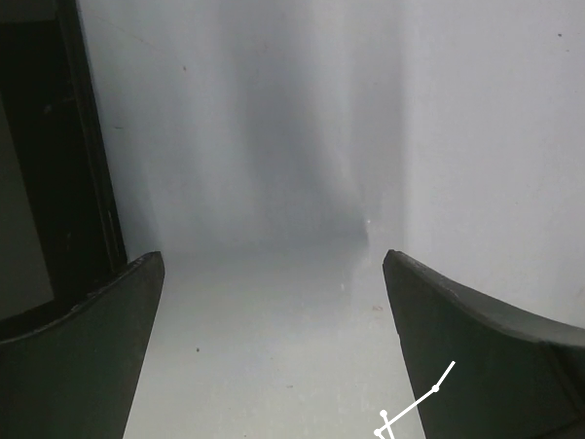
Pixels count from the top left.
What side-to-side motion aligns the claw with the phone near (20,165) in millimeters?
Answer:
86 millimetres to the left
